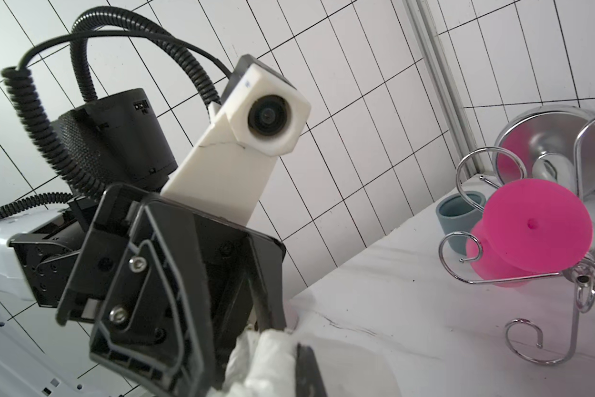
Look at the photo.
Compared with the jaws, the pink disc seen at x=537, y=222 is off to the right.
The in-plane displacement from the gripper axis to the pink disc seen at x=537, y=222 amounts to 21 cm to the right and 6 cm down.
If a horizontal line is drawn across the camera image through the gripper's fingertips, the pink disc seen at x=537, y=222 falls above it.
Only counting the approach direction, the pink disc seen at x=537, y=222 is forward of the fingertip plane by 17 cm.
